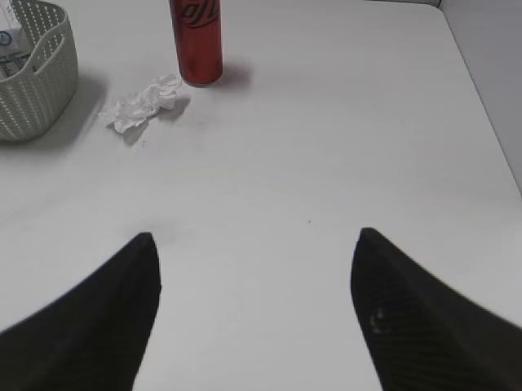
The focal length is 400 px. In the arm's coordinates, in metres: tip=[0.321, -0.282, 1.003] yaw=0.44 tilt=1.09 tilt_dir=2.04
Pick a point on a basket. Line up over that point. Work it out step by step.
Basket: at (32, 94)
Where the gripper would land: below the picture
Offset right in the picture: about -0.217 m
Offset up in the picture: about 0.248 m
Picture right, in the arm's axes = (cos(yaw), sin(yaw)) = (cos(0.44), sin(0.44)) = (0.905, 0.426)
Picture up, in the arm's axes = (-sin(yaw), cos(yaw)) = (-0.426, 0.905)
Move = offset right * picture right + offset up * picture up = -0.217 * (0.905, 0.426) + 0.248 * (-0.426, 0.905) = (-0.302, 0.132) m
Goal = tip + move = (0.321, -0.282) + (-0.302, 0.132) = (0.019, -0.150) m
Length of the move = sqrt((-0.302)^2 + 0.132^2) = 0.330 m
Lined up before the move (within 0.02 m)? 0.330 >= 0.02, so no
